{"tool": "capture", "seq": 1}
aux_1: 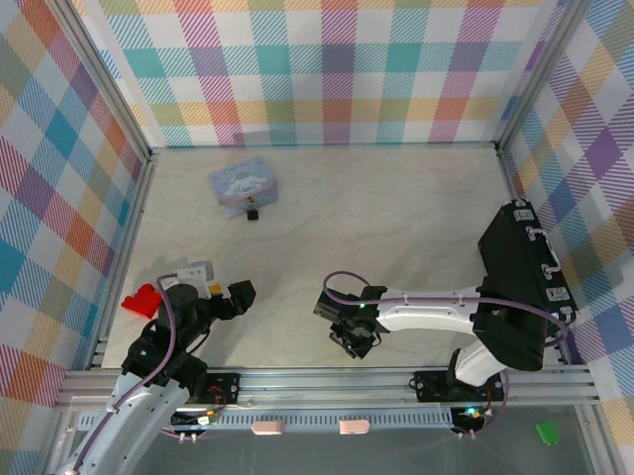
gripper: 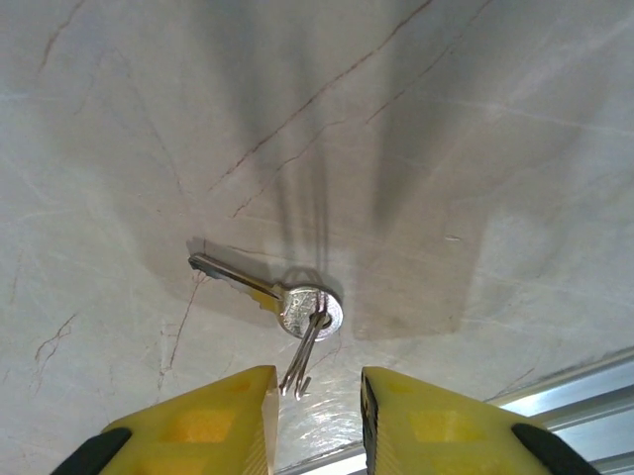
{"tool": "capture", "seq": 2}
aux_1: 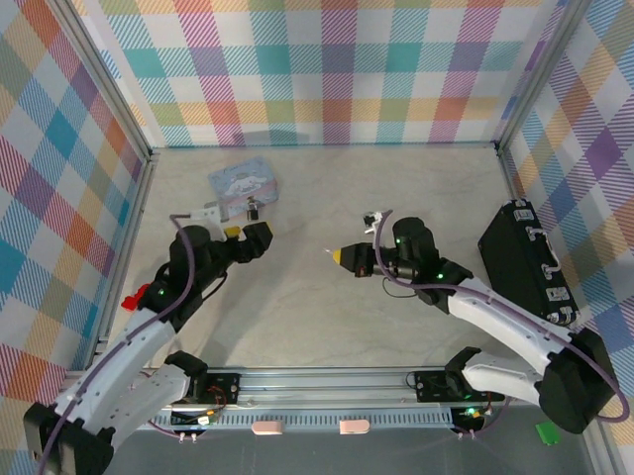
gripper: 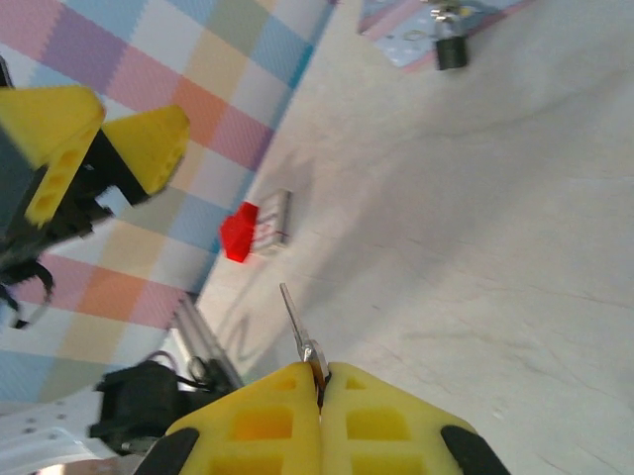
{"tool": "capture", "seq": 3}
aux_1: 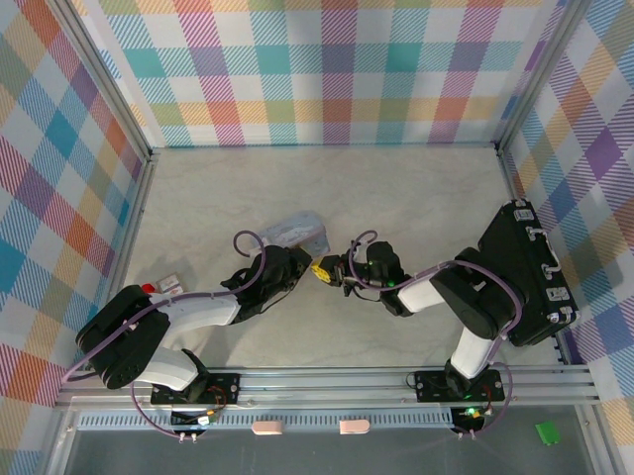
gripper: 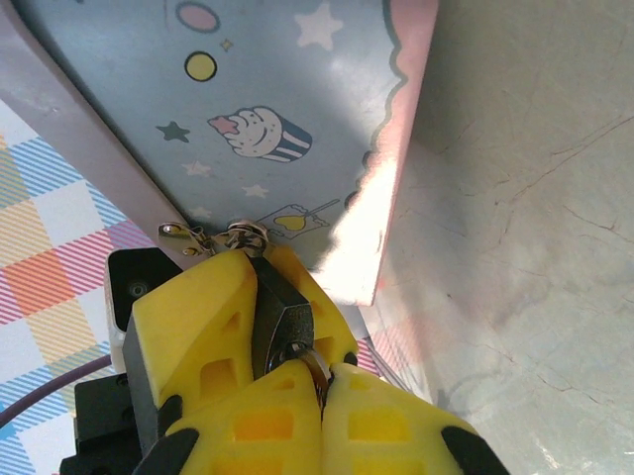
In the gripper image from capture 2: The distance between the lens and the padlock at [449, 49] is 371 millimetres.
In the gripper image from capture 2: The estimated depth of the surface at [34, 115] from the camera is 153 millimetres.
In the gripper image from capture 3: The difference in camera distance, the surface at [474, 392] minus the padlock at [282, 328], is 168 millimetres.
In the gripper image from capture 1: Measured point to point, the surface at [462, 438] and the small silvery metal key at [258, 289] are 53 millimetres apart.
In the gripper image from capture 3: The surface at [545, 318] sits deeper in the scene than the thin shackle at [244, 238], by 40 millimetres.
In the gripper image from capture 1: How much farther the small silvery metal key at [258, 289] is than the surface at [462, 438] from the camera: 26 millimetres.
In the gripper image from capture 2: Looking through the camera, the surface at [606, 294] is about 229 millimetres away.
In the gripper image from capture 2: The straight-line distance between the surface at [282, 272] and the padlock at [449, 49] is 314 millimetres.
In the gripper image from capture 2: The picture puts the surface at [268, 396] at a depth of 74 millimetres.
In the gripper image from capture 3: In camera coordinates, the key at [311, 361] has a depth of 90 millimetres.
